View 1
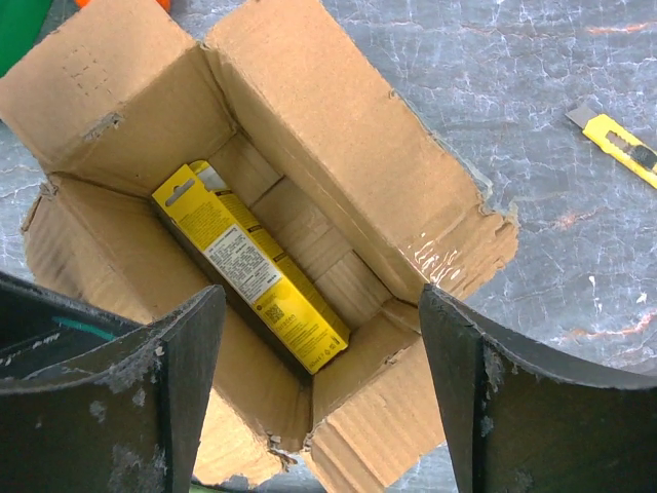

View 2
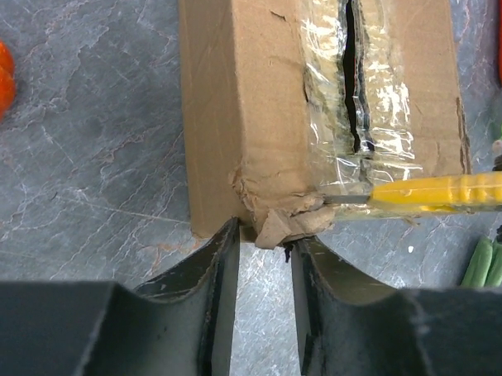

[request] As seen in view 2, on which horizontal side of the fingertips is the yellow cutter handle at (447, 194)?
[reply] right
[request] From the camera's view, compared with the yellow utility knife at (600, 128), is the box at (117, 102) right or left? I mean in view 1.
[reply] left
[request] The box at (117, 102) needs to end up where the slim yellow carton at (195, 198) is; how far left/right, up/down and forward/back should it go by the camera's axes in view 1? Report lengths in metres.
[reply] 0.009 meters to the right, 0.038 meters down, 0.098 meters forward
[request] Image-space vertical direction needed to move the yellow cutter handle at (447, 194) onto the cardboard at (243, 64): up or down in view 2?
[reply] up
